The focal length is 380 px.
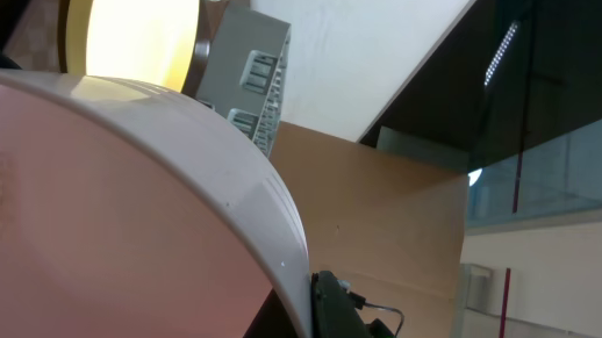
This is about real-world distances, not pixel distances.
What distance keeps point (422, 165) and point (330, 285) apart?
133.0cm

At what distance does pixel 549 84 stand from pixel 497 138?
28.6 cm

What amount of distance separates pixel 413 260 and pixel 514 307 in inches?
78.82

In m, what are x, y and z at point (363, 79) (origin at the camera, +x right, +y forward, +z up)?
(0.148, 0.894, 0.214)

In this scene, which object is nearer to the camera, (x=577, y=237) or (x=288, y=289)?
(x=288, y=289)

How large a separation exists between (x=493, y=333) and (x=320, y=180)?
251.7cm

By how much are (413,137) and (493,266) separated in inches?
85.02

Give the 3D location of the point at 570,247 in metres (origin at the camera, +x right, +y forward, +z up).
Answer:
(1.655, 2.311, -0.486)

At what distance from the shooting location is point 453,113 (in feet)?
3.48

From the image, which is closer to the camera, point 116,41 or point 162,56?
point 116,41

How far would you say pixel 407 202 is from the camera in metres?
1.30

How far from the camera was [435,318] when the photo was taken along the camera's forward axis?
4.014 feet

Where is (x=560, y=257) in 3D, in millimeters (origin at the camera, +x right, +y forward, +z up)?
(1638, 2372, -557)

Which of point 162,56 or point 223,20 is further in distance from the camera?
point 223,20

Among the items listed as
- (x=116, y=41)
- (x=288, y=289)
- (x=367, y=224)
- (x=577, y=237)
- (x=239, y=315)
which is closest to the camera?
(x=288, y=289)

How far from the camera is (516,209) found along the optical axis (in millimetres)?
2698

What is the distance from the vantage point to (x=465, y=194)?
1.34 meters

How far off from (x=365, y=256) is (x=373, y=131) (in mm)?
405

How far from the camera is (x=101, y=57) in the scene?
264 millimetres

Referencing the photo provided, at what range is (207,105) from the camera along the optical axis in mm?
522

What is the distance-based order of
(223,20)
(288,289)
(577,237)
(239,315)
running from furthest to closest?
(577,237) → (223,20) → (239,315) → (288,289)

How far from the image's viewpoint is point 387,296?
122.4 centimetres

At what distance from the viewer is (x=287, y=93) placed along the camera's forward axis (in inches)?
42.34
